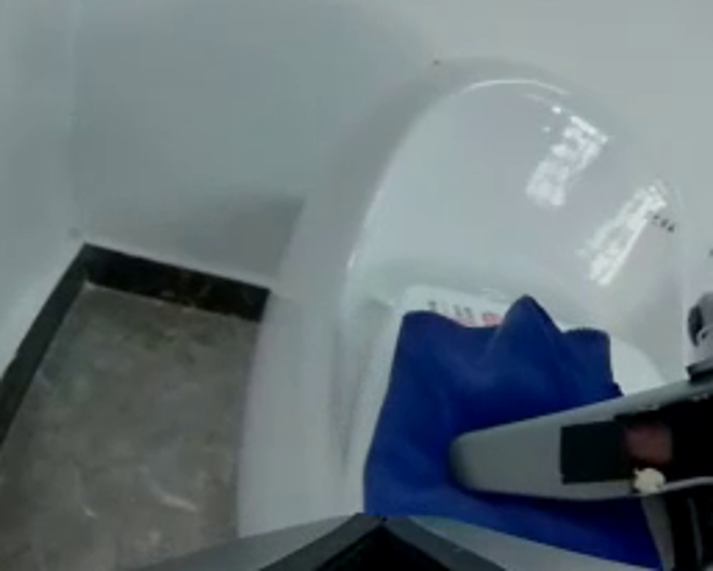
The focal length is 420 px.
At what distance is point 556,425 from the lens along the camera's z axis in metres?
0.131

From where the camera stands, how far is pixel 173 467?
562 millimetres

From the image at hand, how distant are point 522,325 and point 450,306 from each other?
11.7 centimetres

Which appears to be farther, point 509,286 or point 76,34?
point 76,34

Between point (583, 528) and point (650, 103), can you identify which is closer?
point (583, 528)

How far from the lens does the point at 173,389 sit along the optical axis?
0.659 m

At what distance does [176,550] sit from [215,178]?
0.545m

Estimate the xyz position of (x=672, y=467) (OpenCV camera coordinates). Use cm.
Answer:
(10.2, 5.7, 10.8)

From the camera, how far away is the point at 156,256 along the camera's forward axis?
718 millimetres

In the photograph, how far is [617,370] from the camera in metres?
0.340

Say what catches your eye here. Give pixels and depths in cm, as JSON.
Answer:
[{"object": "cloth", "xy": [470, 394], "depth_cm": 16.5}]

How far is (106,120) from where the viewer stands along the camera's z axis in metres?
0.562

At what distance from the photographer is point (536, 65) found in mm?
547

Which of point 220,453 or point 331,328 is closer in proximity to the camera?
point 331,328

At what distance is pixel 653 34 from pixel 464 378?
0.682m

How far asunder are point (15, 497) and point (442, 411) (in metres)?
0.608

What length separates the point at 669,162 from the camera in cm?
65.0

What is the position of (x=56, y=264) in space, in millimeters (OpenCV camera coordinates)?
(-503, -41, 624)
